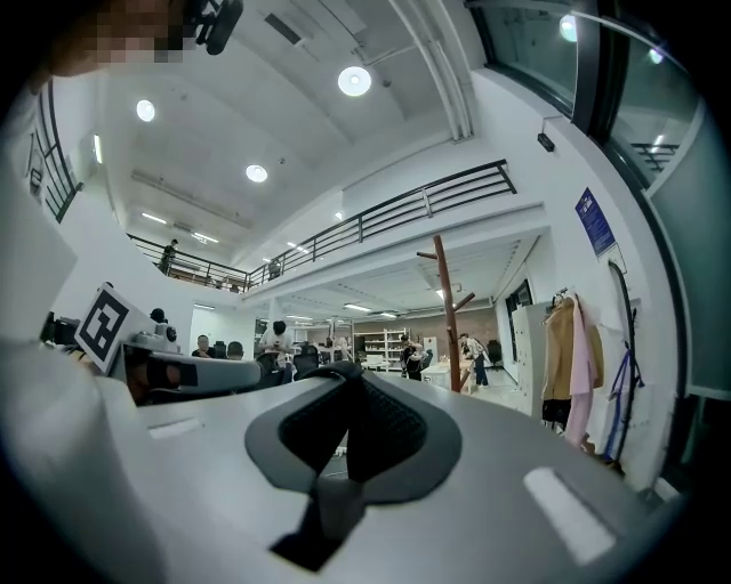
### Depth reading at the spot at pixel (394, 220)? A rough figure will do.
Around 10 feet.

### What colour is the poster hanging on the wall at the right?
The poster on the wall is blue.

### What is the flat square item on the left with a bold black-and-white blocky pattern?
A fiducial marker tag

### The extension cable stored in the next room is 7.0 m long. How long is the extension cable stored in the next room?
The extension cable is 7.0 m long.

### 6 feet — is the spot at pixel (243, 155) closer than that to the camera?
no

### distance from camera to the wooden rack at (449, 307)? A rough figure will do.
2 feet from the camera.

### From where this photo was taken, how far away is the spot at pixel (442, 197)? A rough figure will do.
It's about 8 feet away.

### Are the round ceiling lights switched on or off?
The round ceiling lights are switched on.

